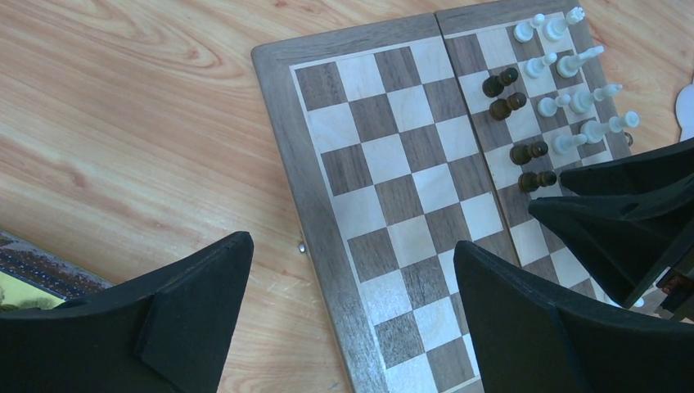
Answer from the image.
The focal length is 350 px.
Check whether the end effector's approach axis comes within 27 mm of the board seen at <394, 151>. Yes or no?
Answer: No
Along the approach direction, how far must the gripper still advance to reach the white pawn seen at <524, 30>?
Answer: 206 mm
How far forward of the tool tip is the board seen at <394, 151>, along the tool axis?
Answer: 109 mm
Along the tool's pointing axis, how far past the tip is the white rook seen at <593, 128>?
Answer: 150 mm
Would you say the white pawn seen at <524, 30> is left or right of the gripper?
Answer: Right
